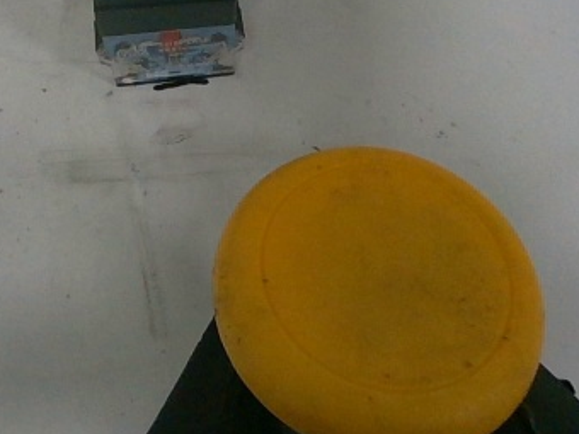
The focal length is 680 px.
What's the z-distance of the point at (x=223, y=114) from the camera, in centimeters? -> 17.9 centimetres
Distance of the point at (x=356, y=312) from the lens, in centimeters? -> 7.1 centimetres
How far away does the point at (x=57, y=225) sit from the point where this was shot, in centimeters? -> 16.6 centimetres
Would you say the point at (x=336, y=375) or the point at (x=499, y=16) is farther from the camera? -> The point at (x=499, y=16)
Is it the point at (x=469, y=407) or the point at (x=109, y=232) that's closer to the camera? -> The point at (x=469, y=407)
